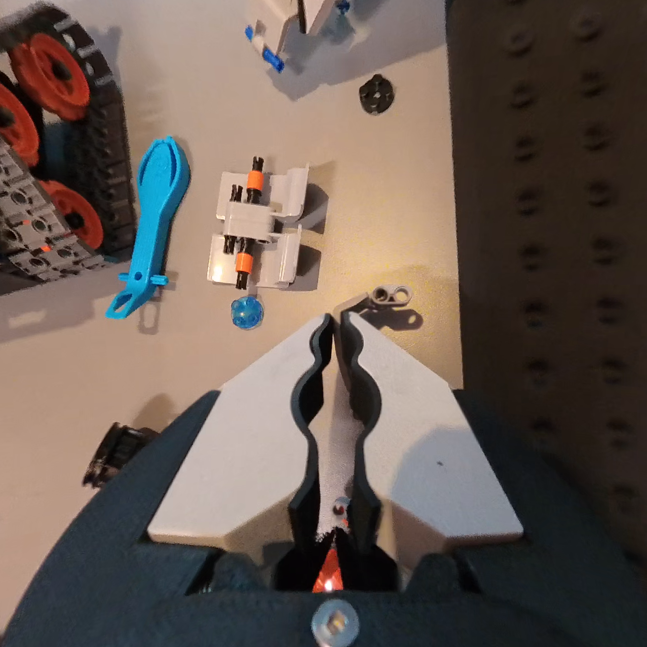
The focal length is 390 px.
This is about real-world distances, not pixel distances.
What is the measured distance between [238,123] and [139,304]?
106 mm

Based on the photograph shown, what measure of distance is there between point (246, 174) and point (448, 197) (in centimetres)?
10.1

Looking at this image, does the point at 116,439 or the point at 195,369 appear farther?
the point at 195,369

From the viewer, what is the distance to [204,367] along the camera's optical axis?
19.5 centimetres

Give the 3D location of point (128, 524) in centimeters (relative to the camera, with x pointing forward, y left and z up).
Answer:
(6.3, 3.3, -3.4)

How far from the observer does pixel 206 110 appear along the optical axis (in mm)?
218

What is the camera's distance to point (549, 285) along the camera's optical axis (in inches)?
5.53

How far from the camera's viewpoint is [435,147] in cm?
18.1

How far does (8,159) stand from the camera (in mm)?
161

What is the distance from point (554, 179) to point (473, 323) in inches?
2.38

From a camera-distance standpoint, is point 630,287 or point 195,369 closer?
point 630,287

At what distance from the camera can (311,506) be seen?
2.82 inches

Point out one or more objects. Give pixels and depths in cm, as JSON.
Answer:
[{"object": "pale worktop", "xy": [377, 195], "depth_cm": 18.5}]

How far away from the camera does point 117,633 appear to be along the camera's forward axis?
4.6cm

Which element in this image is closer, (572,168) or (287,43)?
(572,168)

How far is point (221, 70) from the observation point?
219 mm

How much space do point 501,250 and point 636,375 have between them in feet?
0.210

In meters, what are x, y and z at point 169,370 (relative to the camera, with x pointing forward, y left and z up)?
(0.200, 0.079, -0.025)
